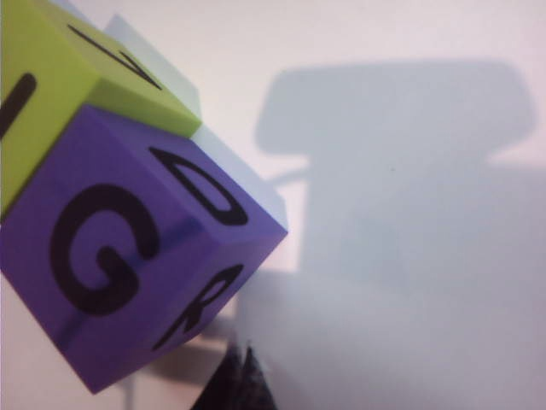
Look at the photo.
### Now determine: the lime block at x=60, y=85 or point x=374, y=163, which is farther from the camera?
point x=374, y=163

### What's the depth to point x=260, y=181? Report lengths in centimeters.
13.3 cm

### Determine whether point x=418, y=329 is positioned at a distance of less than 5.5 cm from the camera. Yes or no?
no

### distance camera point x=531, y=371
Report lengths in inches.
4.2 in

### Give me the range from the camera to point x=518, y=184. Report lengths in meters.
0.110 m

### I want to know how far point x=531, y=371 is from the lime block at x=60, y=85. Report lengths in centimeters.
14.2 cm

